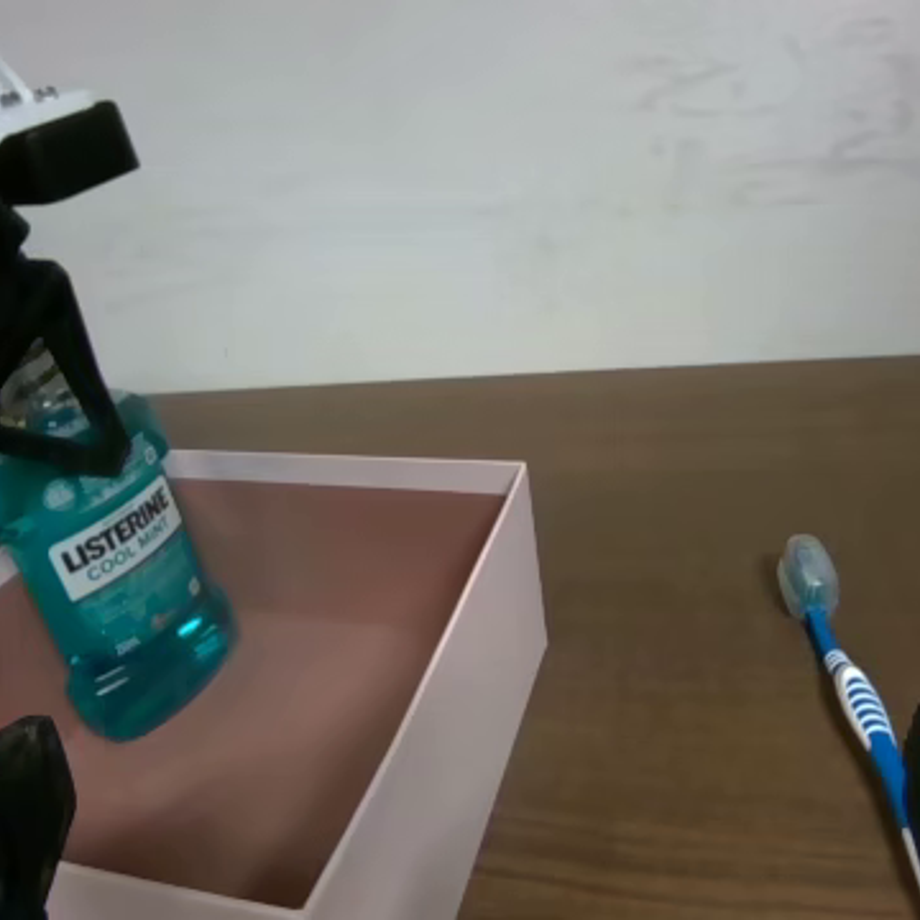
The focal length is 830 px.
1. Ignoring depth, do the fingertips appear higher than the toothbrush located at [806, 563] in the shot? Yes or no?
no
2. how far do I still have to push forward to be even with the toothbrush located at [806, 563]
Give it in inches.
9.3
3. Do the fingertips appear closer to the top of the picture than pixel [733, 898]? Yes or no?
yes
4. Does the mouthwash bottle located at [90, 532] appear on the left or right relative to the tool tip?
left
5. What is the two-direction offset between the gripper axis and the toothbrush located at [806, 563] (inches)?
right by 5.8; down by 4.7
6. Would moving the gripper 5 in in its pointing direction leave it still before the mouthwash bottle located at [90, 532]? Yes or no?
yes
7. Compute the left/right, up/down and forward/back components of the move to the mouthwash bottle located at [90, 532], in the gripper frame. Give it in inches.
left by 5.5; down by 3.2; forward by 7.6
